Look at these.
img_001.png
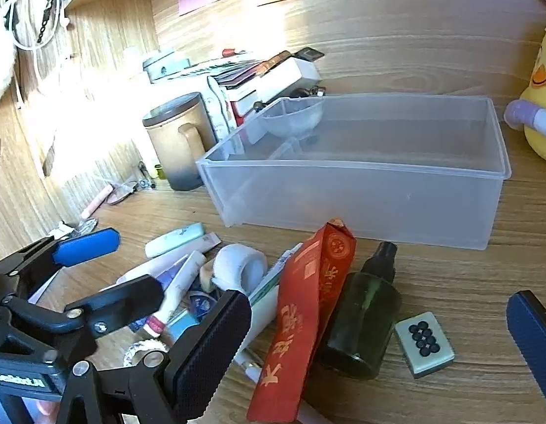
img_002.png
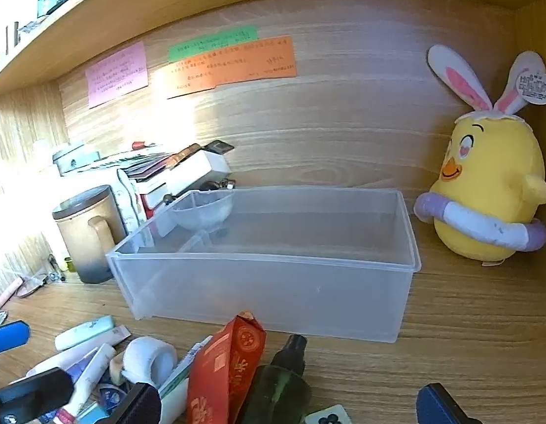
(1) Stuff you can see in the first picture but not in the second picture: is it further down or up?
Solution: down
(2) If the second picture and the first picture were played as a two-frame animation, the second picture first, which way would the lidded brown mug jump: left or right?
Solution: right
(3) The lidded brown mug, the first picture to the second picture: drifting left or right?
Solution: left
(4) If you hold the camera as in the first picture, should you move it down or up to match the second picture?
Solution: up
